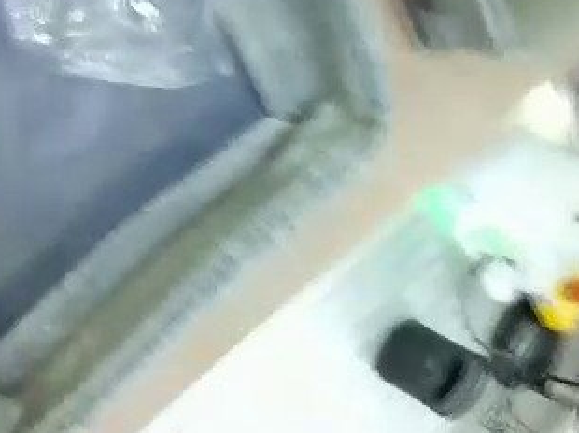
From where the camera is, is the point at 191,34 the more distant one compared to the point at 322,323? Return JSON.
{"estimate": false}

Could you work out the distance between the point at 309,129 and the point at 473,277, in millimetres? Return JSON.
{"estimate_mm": 432}

Figure out whether the point at 473,277 or the point at 559,346 is nearer the camera. Return JSON.
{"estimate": "point at 473,277"}

How far away does the point at 411,213 sit from the point where this was shot, in millimetres? Return JSON.
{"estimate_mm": 713}

How far away from the viewer does the point at 309,129 sit, in millimetres? Return JSON.
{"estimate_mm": 394}

From the camera, how far is the point at 56,223, in millimetres? Return JSON.
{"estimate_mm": 350}

How much distance lies between the point at 559,346 and the point at 411,213, point to point, in millimetres? Return JSON.
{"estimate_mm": 375}

